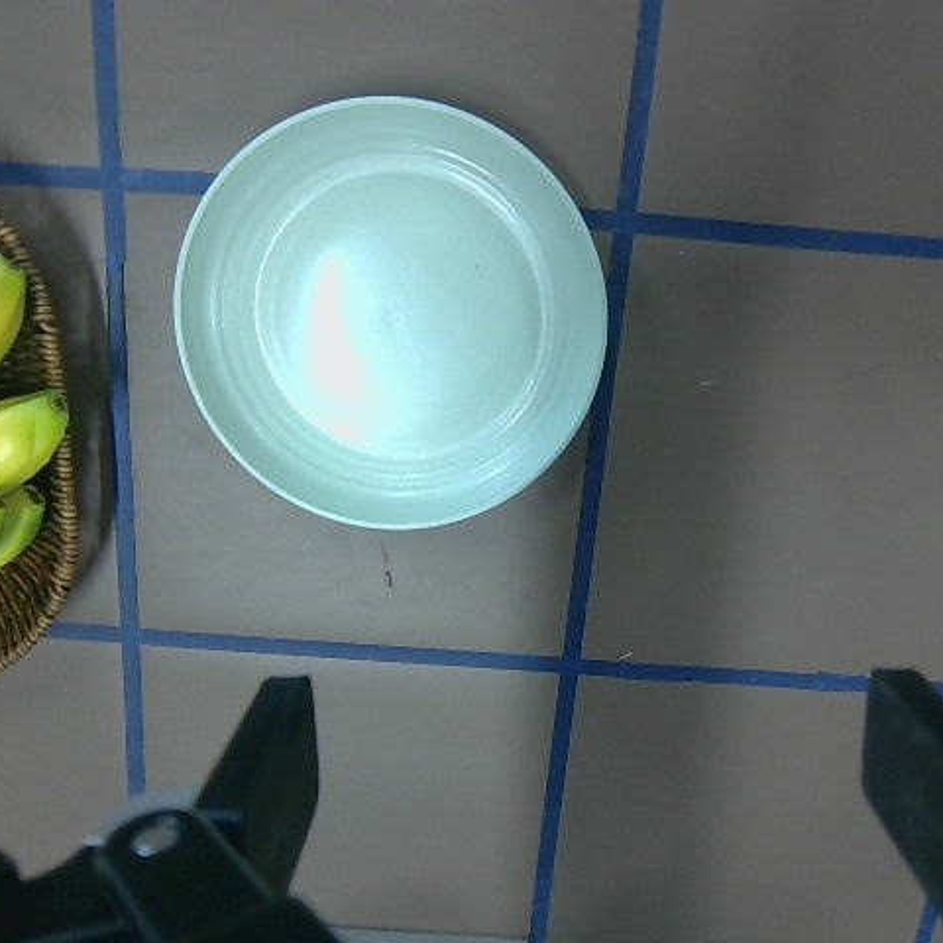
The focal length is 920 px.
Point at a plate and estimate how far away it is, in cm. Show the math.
Position in the image: (391, 299)
Edges: (175, 313), (606, 313)
Apparent span = 606 - 175 = 431 px
Real span ≈ 19.6 cm
Depth = focal length × real span / apparent span = 920 × 19.6 / 431 = 41.8 cm
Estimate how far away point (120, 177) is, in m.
0.42
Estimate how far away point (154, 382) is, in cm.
45.4
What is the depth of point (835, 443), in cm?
46.9
